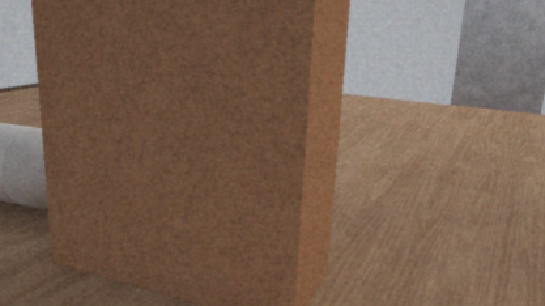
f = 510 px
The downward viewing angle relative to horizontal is 16°.
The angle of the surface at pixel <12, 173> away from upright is 9°.
